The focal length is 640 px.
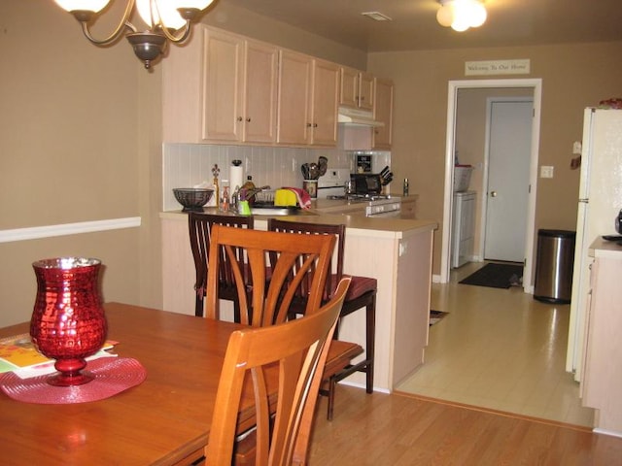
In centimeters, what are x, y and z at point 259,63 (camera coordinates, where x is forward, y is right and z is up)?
(444, -35, 117)

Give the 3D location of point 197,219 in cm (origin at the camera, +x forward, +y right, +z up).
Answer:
(324, -57, 7)

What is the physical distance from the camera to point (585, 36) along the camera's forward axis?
5.59 metres

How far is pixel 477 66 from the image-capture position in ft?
20.7

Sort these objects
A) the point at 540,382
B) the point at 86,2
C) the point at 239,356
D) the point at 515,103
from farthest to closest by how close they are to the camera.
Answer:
the point at 515,103, the point at 540,382, the point at 86,2, the point at 239,356

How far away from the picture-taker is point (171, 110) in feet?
13.1

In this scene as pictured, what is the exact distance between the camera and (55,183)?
340cm

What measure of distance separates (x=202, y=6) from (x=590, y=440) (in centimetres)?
251

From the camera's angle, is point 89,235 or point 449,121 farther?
point 449,121

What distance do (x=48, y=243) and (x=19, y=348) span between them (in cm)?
181

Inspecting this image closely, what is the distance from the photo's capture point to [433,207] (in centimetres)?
671

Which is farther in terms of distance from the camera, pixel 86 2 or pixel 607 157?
pixel 607 157

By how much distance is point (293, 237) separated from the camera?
2.11 meters

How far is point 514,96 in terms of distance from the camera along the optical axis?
25.3 ft

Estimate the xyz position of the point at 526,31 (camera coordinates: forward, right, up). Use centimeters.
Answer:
(543, 182, 171)

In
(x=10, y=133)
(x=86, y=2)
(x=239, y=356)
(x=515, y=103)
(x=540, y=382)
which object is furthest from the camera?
(x=515, y=103)

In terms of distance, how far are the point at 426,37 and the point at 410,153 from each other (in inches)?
51.5

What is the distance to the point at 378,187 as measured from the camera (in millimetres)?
6461

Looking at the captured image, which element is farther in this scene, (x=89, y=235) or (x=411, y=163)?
(x=411, y=163)

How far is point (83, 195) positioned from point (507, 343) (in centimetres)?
299

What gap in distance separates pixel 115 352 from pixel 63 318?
357mm

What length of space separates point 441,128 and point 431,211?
2.82 feet

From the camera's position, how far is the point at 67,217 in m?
3.48
